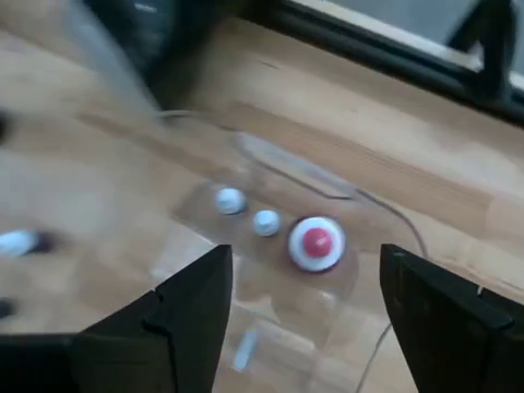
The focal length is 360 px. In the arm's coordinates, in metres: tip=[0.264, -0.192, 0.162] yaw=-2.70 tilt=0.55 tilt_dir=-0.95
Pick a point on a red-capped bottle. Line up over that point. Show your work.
Red-capped bottle: at (316, 242)
Spot straight below the gripper: (316, 262)
Error right in the picture ≈ 0.001 m
Error up in the picture ≈ 0.011 m
Picture right, in the arm's axes = (cos(yaw), sin(yaw)) = (cos(-2.70), sin(-2.70)) = (-0.904, -0.427)
Picture up, in the arm's axes = (-sin(yaw), cos(yaw)) = (0.427, -0.904)
Move = error right × picture right + error up × picture up = 0.001 × (-0.904, -0.427) + 0.011 × (0.427, -0.904) = (0.004, -0.010) m
New position = tip + move = (0.264, -0.192) + (0.004, -0.010) = (0.268, -0.202) m
Distance to move = √(0.004² + (-0.010)²) = 0.011 m
Already lined up (within 0.02 m)? 0.011 < 0.02, so yes
